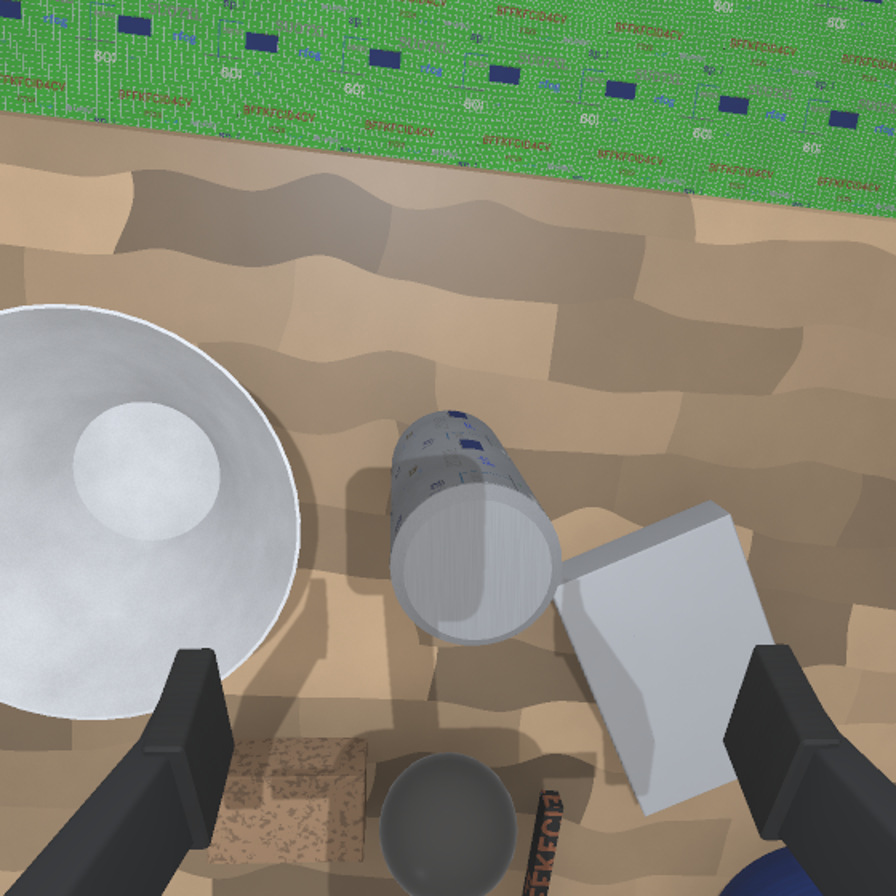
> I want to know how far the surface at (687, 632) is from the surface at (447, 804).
13.7 cm
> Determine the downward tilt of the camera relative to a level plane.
77 degrees
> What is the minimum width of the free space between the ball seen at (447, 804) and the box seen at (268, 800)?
0.7 cm
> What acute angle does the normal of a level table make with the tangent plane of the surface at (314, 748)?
0 degrees
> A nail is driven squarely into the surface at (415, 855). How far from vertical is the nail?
35 degrees
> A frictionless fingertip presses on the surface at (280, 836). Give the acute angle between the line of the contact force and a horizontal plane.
90 degrees
